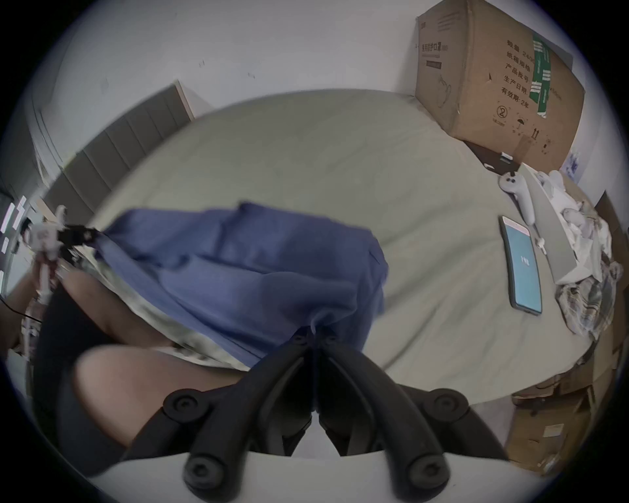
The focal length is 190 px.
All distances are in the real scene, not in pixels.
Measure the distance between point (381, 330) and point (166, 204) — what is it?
1.465ft

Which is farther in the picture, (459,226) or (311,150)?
(311,150)

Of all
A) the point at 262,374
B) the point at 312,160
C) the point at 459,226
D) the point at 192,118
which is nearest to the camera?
the point at 262,374

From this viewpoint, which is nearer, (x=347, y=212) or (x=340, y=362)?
(x=340, y=362)

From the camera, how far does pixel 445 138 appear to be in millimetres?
358

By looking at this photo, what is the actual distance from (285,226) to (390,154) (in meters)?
0.257

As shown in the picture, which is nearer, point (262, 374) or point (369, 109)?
point (262, 374)

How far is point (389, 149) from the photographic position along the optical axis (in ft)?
1.046

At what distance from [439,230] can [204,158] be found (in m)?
0.543

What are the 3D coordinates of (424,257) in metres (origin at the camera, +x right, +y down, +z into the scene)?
(0.124, 0.007, 0.188)

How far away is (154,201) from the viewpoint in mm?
333

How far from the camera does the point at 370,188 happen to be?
25.6 cm

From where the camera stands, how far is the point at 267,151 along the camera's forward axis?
0.355m

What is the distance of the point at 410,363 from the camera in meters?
0.133

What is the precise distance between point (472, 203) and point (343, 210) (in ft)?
0.732

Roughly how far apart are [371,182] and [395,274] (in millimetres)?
154

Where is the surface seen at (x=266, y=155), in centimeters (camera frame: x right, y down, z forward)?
(-9.8, -19.9, 34.4)

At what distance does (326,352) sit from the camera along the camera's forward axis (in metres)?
0.079

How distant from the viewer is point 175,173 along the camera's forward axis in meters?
0.395

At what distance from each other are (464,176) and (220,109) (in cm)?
134.9

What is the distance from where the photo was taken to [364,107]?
0.495 m

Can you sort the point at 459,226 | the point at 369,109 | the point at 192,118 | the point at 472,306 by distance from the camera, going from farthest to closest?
the point at 192,118 > the point at 369,109 > the point at 459,226 > the point at 472,306

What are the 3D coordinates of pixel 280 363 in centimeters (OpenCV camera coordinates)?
(-1.5, 4.8, 7.1)
